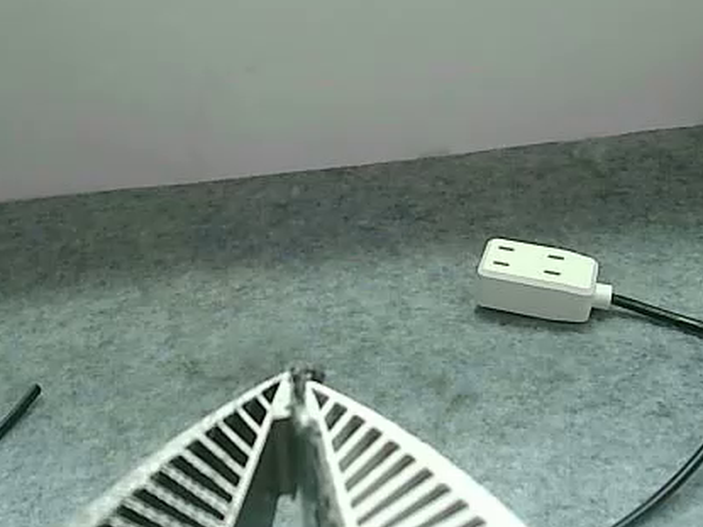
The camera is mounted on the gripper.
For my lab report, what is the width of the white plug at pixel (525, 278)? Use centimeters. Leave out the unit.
3.2
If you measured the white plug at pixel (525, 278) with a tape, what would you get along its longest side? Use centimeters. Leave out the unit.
5.6
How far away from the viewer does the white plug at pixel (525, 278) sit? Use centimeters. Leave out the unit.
32.5
